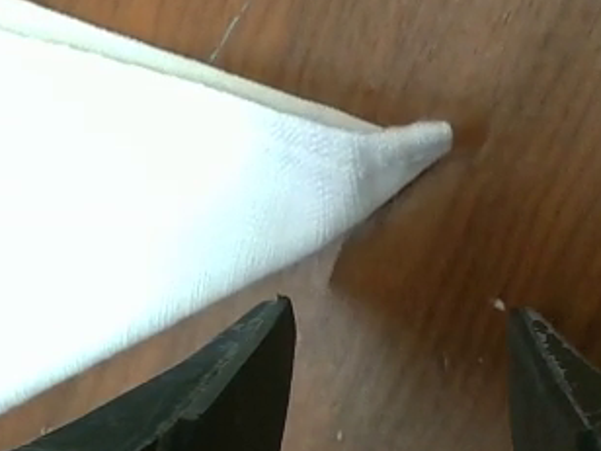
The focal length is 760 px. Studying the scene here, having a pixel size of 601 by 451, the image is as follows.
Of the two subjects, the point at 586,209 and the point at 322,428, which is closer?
the point at 586,209

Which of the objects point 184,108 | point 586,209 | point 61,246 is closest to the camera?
point 586,209

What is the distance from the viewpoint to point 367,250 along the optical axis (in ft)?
0.536

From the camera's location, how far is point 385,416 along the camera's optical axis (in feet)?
0.556

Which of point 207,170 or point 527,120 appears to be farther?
point 207,170

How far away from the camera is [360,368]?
17.0 centimetres

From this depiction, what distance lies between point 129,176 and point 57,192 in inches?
0.83

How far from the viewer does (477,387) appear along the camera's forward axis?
0.524 ft

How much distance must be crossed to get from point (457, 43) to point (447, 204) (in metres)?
0.032

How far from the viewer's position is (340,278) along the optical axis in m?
0.167

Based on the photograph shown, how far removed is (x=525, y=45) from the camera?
14.2cm

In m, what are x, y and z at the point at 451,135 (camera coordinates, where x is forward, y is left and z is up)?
(0.150, -0.030, 0.018)

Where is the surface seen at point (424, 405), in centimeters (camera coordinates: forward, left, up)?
(16.5, -2.7, -3.9)

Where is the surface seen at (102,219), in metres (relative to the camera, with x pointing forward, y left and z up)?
(0.184, 0.044, 0.001)

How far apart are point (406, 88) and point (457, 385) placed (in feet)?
0.210

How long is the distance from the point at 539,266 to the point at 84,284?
0.346 ft

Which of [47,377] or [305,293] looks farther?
[47,377]

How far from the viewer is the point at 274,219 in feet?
0.538

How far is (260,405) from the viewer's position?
0.411 feet

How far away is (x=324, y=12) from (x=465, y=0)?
1.16 inches

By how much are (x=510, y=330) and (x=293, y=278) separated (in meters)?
0.052

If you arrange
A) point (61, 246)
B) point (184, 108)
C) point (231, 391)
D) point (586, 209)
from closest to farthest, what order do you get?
point (231, 391) < point (586, 209) < point (184, 108) < point (61, 246)

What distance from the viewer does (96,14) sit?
178 mm
